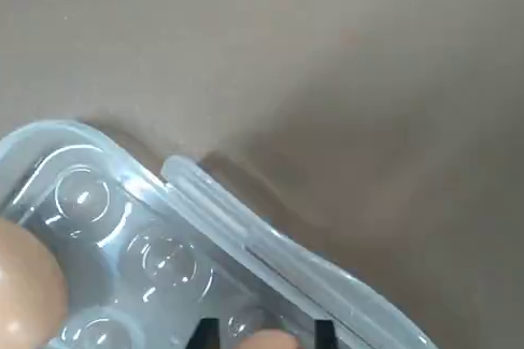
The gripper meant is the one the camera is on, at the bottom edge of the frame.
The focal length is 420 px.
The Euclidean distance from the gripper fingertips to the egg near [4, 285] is 9.6 cm.
